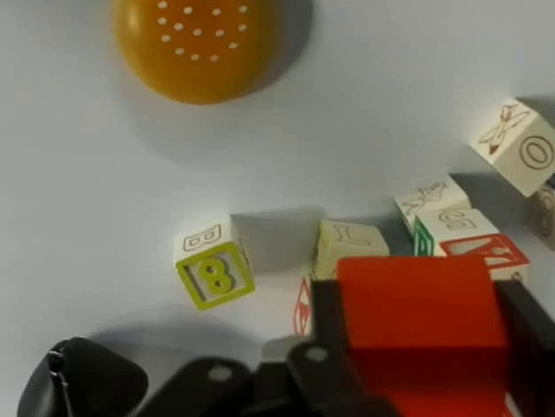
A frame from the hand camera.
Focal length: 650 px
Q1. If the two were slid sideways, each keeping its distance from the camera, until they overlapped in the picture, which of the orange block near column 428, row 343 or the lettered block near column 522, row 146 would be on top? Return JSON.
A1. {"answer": "the orange block"}

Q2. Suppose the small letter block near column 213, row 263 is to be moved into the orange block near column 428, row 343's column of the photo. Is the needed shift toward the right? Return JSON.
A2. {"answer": "yes"}

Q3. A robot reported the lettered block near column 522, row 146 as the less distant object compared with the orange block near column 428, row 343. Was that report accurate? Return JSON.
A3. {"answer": "no"}

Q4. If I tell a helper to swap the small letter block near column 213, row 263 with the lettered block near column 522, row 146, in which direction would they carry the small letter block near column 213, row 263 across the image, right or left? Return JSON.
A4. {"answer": "right"}

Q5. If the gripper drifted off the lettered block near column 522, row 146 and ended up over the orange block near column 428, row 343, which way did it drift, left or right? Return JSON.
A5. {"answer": "left"}

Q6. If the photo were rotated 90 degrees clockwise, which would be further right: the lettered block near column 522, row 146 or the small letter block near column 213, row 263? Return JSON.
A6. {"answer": "the lettered block"}

